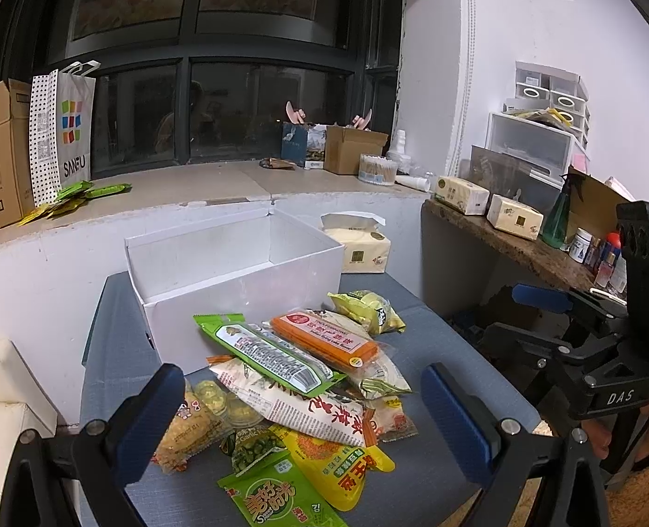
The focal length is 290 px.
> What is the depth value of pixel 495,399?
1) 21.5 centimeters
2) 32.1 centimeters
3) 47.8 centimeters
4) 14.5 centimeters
2
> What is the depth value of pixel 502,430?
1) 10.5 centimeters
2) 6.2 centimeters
2
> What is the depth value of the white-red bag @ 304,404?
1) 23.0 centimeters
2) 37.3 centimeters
1
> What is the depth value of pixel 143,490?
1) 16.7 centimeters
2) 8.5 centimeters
1
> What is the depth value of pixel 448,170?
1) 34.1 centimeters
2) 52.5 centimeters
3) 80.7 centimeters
3
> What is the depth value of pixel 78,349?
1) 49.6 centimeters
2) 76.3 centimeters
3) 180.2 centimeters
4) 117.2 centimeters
1
